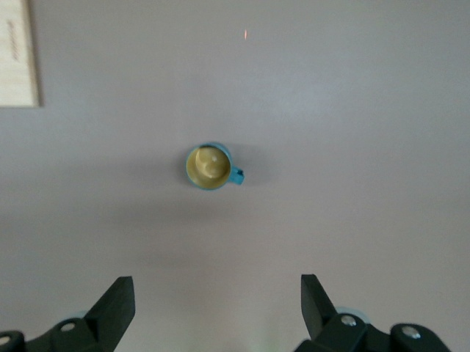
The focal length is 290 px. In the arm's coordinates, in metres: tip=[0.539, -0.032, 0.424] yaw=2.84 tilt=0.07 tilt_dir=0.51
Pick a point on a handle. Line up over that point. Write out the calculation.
Handle: pixel (237, 176)
Spot straight below the gripper: (238, 174)
Error right in the picture ≈ -0.002 m
Error up in the picture ≈ -0.003 m
Picture right, in the arm's axes = (cos(yaw), sin(yaw)) = (cos(2.84), sin(2.84)) = (-0.955, 0.297)
Picture up, in the arm's axes = (-sin(yaw), cos(yaw)) = (-0.297, -0.955)
Move = error right × picture right + error up × picture up = -0.002 × (-0.955, 0.297) + (-0.003) × (-0.297, -0.955) = (0.003, 0.002) m
Goal = tip + move = (0.539, -0.032) + (0.003, 0.002) = (0.542, -0.030) m
Distance to move = √(0.003² + 0.002²) = 0.004 m
Lined up already (within 0.02 m)? 0.004 < 0.02, so yes
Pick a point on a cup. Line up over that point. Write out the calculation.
Cup: pixel (211, 169)
Spot straight below the gripper: (238, 174)
Error right in the picture ≈ -0.055 m
Error up in the picture ≈ 0.009 m
Picture right, in the arm's axes = (cos(yaw), sin(yaw)) = (cos(2.84), sin(2.84)) = (-0.955, 0.297)
Picture up, in the arm's axes = (-sin(yaw), cos(yaw)) = (-0.297, -0.955)
Move = error right × picture right + error up × picture up = -0.055 × (-0.955, 0.297) + 0.009 × (-0.297, -0.955) = (0.050, -0.025) m
Goal = tip + move = (0.539, -0.032) + (0.050, -0.025) = (0.589, -0.057) m
Distance to move = √(0.050² + (-0.025)²) = 0.056 m
Lined up already (within 0.02 m)? 0.056 ≥ 0.02, so no
